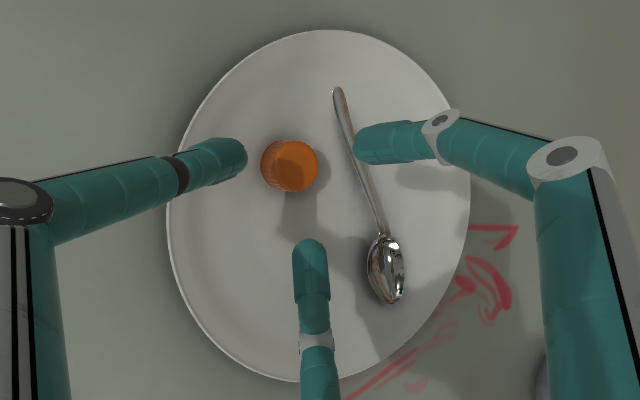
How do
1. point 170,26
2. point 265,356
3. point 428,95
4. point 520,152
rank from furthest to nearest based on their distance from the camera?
point 428,95
point 265,356
point 170,26
point 520,152

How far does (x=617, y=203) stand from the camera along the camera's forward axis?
0.07m

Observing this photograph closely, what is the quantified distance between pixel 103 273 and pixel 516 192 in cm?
18.8

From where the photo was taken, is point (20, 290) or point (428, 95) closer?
point (20, 290)

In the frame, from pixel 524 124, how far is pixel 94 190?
0.34 metres

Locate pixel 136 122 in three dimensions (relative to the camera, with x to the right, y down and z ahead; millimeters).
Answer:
(-88, -37, 211)

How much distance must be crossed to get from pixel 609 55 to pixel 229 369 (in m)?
0.42

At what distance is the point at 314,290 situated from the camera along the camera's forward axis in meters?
0.18

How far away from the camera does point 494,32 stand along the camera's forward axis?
0.32 m

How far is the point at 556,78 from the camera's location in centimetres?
36.5

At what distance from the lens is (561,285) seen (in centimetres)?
6.6

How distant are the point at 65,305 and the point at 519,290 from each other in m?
0.33

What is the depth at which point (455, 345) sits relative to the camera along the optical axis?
13.23 inches

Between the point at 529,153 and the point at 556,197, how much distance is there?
0.02 metres

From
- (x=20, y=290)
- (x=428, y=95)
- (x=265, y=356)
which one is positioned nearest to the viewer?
(x=20, y=290)

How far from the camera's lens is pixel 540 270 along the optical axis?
0.244 feet

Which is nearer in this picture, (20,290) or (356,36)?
(20,290)

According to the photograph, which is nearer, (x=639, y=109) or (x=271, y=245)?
(x=271, y=245)

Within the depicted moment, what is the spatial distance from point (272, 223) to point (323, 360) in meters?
0.10

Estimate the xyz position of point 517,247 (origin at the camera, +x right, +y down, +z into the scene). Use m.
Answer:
(0.163, 0.039, 0.361)

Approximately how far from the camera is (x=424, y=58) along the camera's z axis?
294mm

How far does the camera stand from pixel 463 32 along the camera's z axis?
30.9 centimetres

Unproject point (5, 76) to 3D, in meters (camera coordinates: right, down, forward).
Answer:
(-0.132, -0.052, 0.184)
